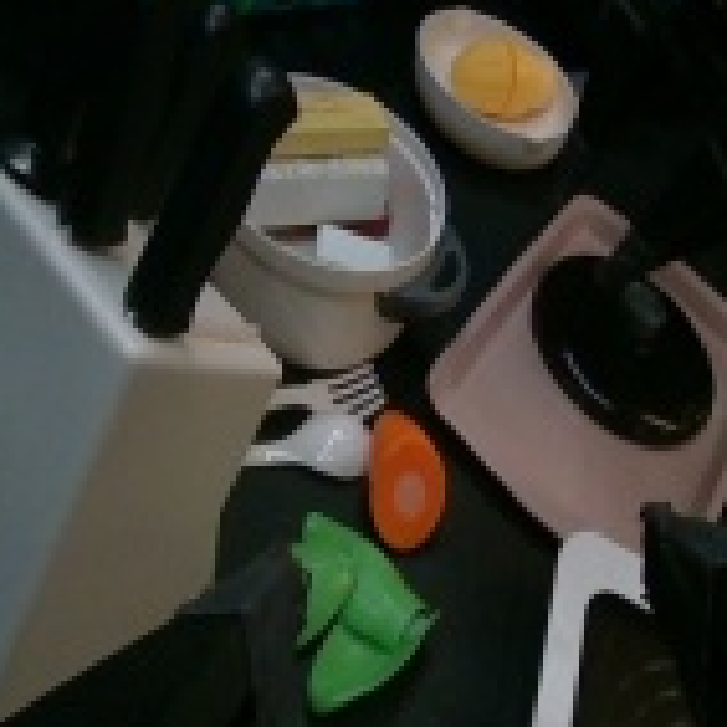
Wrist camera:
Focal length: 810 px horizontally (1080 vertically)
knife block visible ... YES.
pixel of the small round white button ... Small round white button not found.
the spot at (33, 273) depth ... 19 cm.
